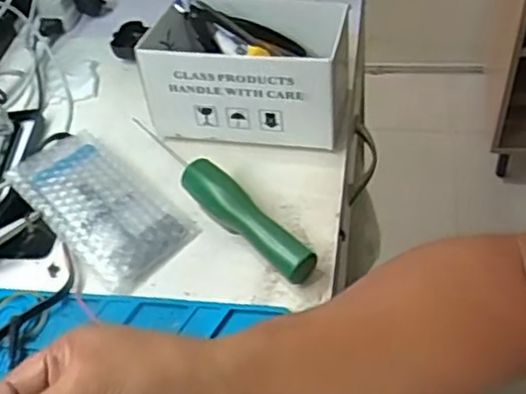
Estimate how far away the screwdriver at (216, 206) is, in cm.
54.1
